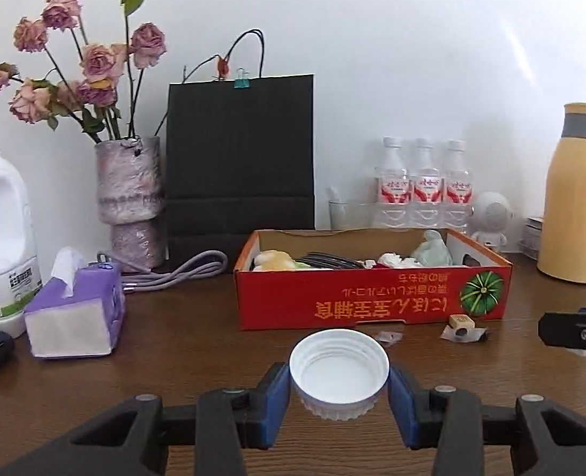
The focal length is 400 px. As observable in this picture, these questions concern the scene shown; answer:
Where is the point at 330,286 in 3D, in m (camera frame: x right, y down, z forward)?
(0.041, 0.053, 0.436)

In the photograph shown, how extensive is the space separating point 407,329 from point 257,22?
622mm

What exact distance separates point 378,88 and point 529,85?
0.33 meters

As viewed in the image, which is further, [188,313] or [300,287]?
[188,313]

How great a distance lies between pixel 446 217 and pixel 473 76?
302 mm

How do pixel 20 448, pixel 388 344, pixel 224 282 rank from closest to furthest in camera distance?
pixel 20 448, pixel 388 344, pixel 224 282

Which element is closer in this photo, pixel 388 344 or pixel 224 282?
pixel 388 344

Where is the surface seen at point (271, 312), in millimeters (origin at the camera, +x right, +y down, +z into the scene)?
(-25, 83, 445)

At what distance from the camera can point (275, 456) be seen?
250 millimetres

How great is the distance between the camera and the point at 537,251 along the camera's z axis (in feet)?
2.29

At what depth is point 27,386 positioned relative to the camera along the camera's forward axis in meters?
0.32

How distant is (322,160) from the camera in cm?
75.3

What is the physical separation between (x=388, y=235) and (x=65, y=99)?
24.18 inches

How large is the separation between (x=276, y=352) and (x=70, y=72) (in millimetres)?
729

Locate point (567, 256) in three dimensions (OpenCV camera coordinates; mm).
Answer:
(462, 22, 562)

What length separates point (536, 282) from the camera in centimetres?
57.2

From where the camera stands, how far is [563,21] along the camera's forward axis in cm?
65.7

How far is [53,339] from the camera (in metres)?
0.37

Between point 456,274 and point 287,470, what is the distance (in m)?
0.30

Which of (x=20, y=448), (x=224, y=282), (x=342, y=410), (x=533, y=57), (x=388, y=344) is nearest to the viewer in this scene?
(x=342, y=410)

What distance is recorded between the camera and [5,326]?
0.41 m

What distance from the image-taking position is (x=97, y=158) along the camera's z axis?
65.6 centimetres

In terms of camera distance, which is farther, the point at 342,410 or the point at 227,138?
the point at 227,138
